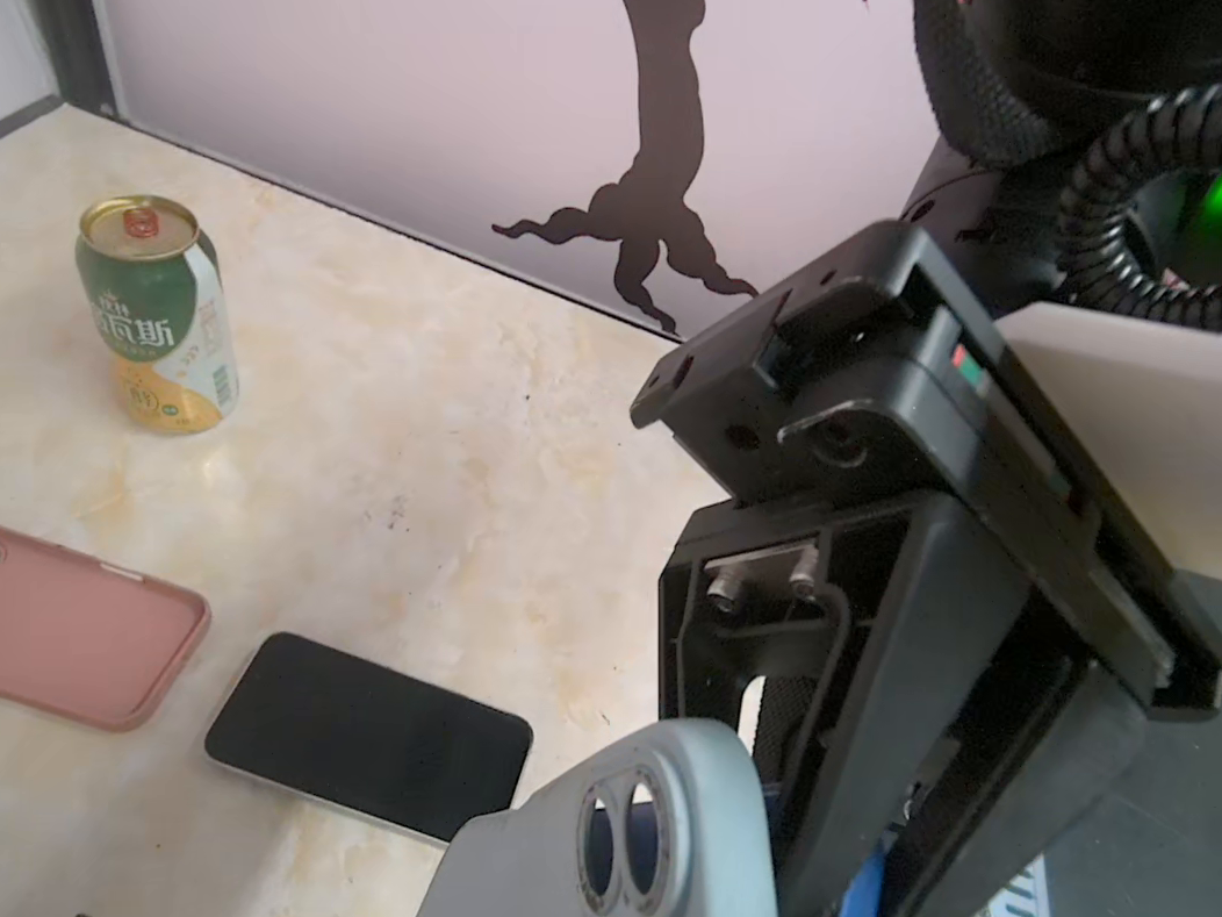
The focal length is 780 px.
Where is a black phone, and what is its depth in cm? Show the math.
Pixel: (330, 724)
Endpoints: (345, 807), (394, 671)
Size in pixels = sqrt((394 - 345)**2 + (807 - 671)**2) = 145 px
Real size ~ 6.8 cm
Distance from the camera = focal length * real size / size in pixels = 780 * 6.8 / 145 = 36.6 cm
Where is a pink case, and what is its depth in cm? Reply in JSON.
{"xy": [51, 628], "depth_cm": 38.7}
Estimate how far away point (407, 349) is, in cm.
57.8
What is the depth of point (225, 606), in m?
0.42
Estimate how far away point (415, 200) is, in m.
0.73
